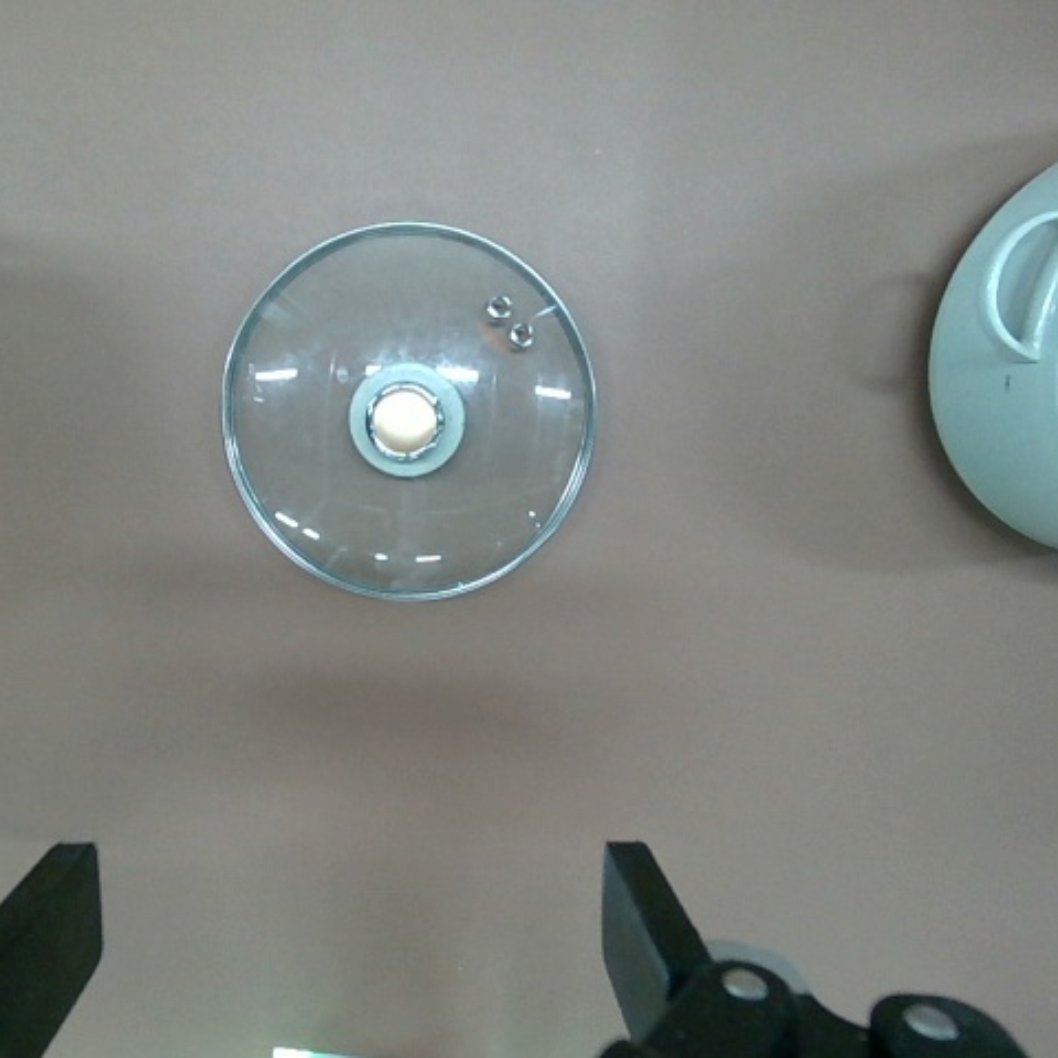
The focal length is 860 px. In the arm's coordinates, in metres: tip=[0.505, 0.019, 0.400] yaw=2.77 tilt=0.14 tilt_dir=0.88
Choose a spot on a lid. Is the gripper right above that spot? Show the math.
Lid: pixel (413, 402)
Where the gripper would land: (419, 496)
Error right in the picture ≈ -0.001 m
Error up in the picture ≈ 0.064 m
Picture right, in the arm's axes = (cos(yaw), sin(yaw)) = (cos(2.77), sin(2.77)) = (-0.932, 0.363)
Picture up, in the arm's axes = (-sin(yaw), cos(yaw)) = (-0.363, -0.932)
Move = error right × picture right + error up × picture up = -0.001 × (-0.932, 0.363) + 0.064 × (-0.363, -0.932) = (-0.022, -0.060) m
Target = tip + move = (0.505, 0.019) + (-0.022, -0.060) = (0.483, -0.041) m
Distance to move = √((-0.022)² + (-0.060)²) = 0.064 m
Lined up (within 0.02 m)? 0.064 ≥ 0.02, so no
